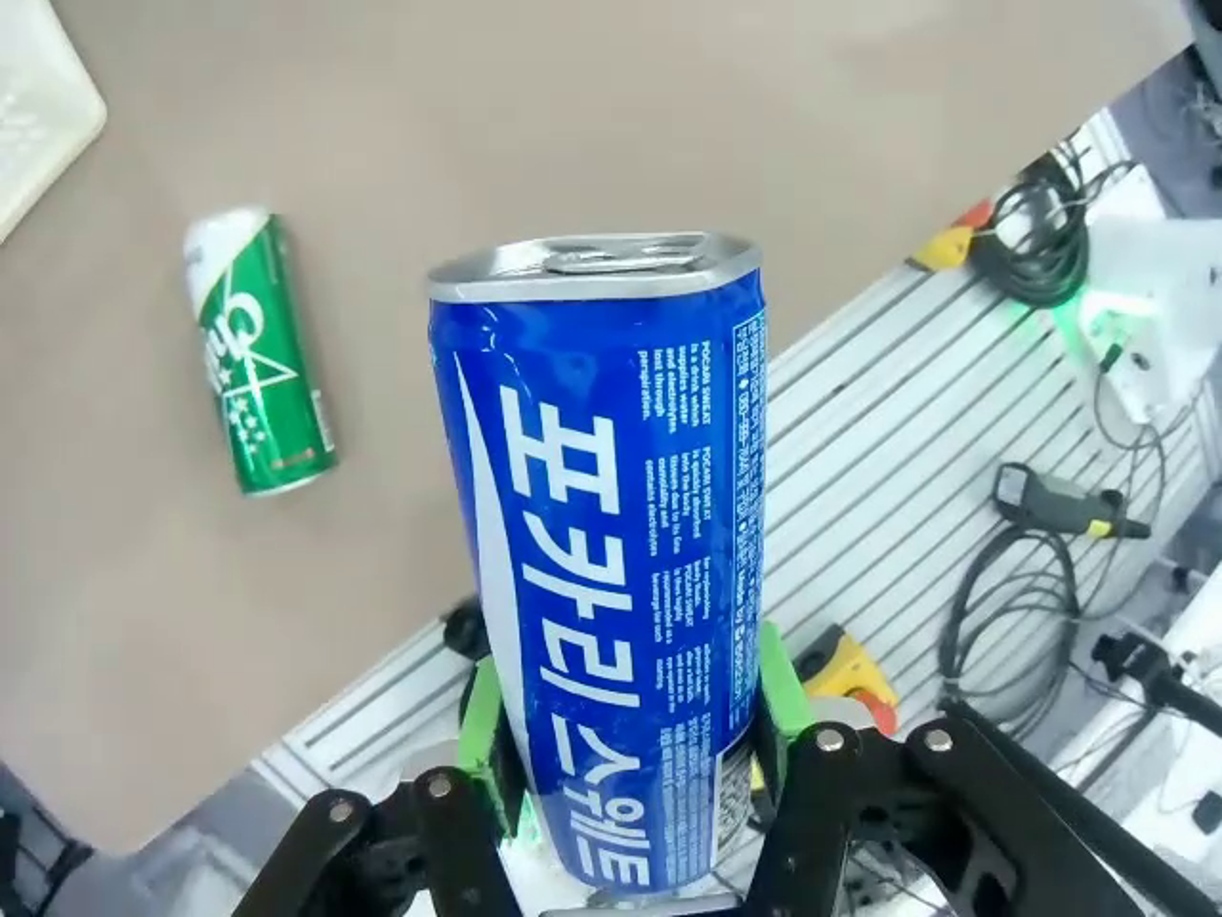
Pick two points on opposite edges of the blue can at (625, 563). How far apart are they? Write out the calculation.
True size ≈ 4.4 cm
Edge pixels: (478, 571), (760, 557)
Size in pixels = √((760 - 478)² + (571 - 557)²) = 282 px
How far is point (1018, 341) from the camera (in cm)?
56.8
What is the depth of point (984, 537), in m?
0.601
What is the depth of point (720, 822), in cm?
12.4
